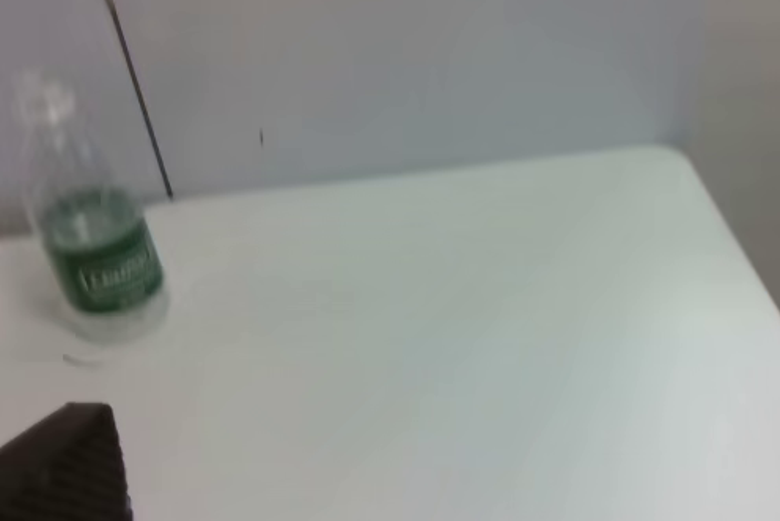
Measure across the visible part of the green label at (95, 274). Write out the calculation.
Real size: about 5.7 cm
Opposite edges: (61, 284), (158, 258)
Apparent size = sqrt((158 - 61)^2 + (284 - 258)^2) = 100 px
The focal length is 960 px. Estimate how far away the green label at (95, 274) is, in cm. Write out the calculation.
Distance from the camera = focal length * real size / apparent size = 960 * 5.7 / 100 = 54.7 cm
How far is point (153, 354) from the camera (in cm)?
55.3
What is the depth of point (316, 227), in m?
0.67
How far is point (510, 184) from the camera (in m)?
0.74
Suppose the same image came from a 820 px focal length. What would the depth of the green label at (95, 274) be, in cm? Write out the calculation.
Distance from the camera = focal length * real size / apparent size = 820 * 5.7 / 100 = 46.7 cm
